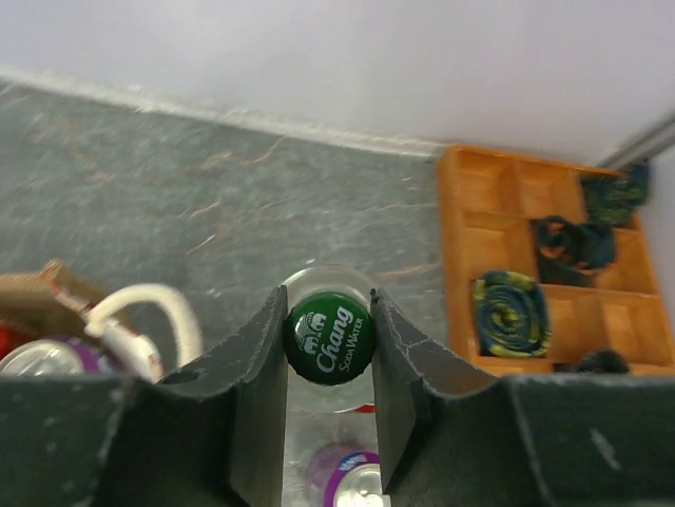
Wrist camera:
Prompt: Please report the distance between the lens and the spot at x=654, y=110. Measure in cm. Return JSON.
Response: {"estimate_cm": 47.1}

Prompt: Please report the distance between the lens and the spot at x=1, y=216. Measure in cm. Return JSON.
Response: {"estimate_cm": 40.3}

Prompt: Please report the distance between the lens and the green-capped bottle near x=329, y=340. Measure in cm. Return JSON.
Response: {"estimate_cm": 9.6}

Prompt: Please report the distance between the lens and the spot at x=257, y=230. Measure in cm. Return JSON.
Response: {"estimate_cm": 45.6}

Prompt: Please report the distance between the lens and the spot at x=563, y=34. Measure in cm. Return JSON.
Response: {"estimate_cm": 38.4}

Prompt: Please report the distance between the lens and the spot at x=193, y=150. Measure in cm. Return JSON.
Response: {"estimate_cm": 47.3}

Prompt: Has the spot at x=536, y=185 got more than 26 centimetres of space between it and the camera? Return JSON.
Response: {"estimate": true}

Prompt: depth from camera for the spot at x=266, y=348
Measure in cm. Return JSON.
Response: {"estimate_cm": 9.1}

